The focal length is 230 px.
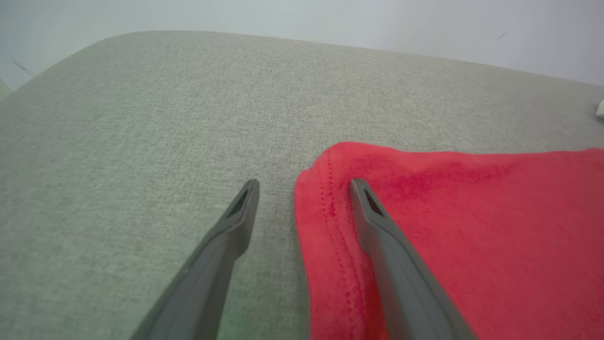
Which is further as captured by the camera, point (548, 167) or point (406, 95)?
point (406, 95)

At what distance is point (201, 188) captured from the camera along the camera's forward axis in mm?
112

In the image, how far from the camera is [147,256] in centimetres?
9.2

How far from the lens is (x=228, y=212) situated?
0.086m

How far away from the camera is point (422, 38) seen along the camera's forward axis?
38.3 centimetres

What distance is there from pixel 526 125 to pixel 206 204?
23.2cm

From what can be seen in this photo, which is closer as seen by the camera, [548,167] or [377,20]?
[548,167]

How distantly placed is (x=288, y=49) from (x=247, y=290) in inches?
9.09

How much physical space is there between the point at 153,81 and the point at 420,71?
235 millimetres

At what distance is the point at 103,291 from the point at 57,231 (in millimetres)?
40

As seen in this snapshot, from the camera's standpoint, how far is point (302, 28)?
386mm

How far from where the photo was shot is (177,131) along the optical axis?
0.444 ft

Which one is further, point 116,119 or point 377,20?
point 377,20

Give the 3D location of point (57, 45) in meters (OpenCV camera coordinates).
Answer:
(-0.489, -0.275, 0.419)

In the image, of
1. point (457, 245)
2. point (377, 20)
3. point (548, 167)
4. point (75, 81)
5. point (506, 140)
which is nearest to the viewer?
point (457, 245)

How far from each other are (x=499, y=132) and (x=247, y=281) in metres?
0.190

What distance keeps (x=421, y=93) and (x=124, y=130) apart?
0.701ft

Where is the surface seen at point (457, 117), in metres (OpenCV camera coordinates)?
(0.114, -0.047, 0.164)

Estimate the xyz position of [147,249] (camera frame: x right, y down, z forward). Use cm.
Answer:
(-6.4, 2.8, 9.3)

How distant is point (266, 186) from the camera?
114 mm

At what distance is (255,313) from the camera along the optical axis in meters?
0.082

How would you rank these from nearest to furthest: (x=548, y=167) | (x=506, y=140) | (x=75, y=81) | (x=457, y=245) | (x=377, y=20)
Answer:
(x=457, y=245), (x=548, y=167), (x=506, y=140), (x=75, y=81), (x=377, y=20)

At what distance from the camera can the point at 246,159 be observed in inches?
4.89
